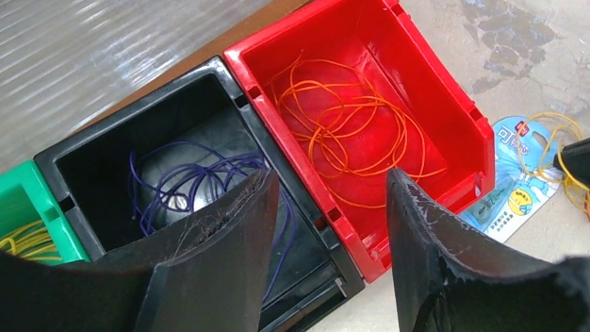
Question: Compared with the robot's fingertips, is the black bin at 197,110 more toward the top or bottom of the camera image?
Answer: top

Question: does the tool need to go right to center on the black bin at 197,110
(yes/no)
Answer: no

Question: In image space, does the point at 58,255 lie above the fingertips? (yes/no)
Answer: no

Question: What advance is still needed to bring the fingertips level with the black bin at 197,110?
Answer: 4.5 in

